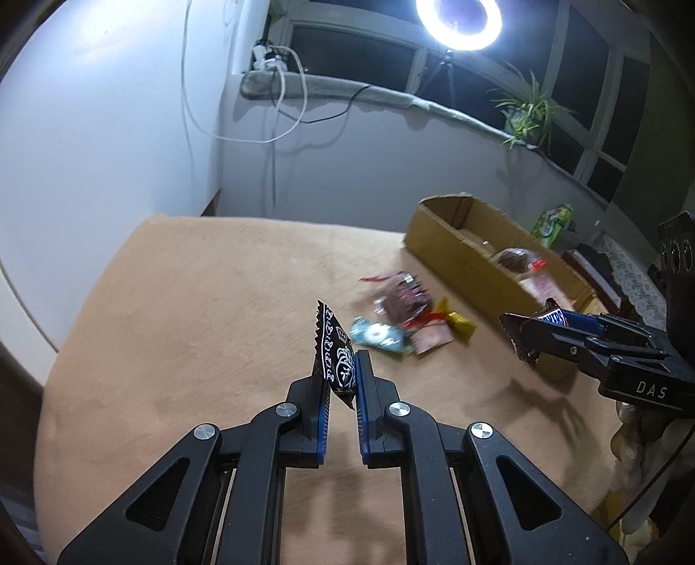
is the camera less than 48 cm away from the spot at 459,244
Yes
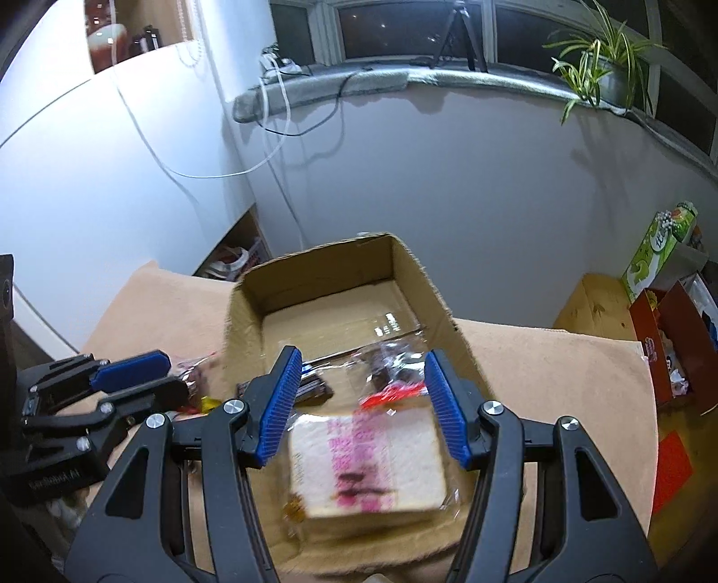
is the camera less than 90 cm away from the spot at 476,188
Yes
